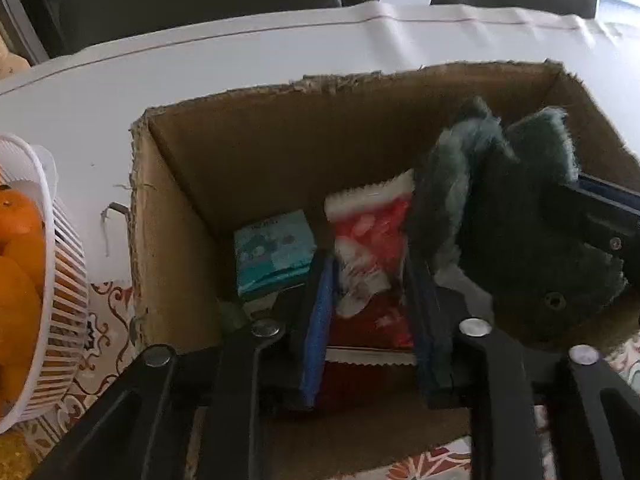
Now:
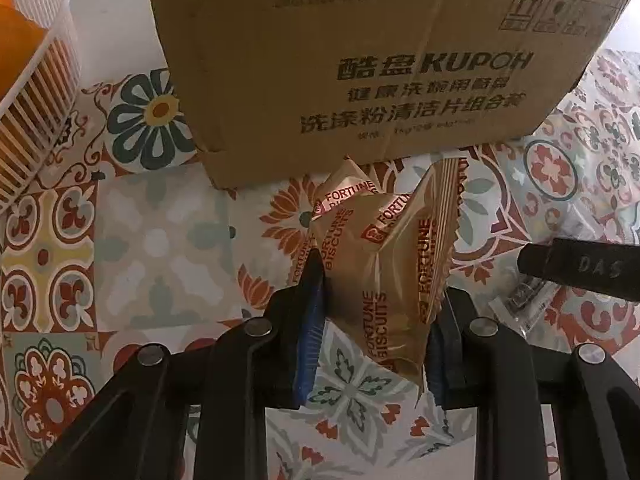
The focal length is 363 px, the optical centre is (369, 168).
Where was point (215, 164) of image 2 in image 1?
hidden
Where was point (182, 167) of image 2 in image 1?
hidden
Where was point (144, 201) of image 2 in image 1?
hidden
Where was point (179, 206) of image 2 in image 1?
hidden
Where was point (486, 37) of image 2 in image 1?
hidden
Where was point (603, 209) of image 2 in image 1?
hidden
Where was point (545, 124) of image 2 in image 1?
hidden
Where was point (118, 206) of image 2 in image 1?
hidden
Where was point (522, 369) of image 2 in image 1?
on the gripper
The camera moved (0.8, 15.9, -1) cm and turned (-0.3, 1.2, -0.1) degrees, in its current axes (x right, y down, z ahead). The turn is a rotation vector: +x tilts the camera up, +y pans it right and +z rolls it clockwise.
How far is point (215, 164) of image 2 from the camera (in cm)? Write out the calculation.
Match in image 1: hidden, so can't triangulate
Estimated depth ≈ 17.5 cm
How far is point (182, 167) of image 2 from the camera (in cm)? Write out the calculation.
Match in image 1: hidden, so can't triangulate
Estimated depth ≈ 21.0 cm
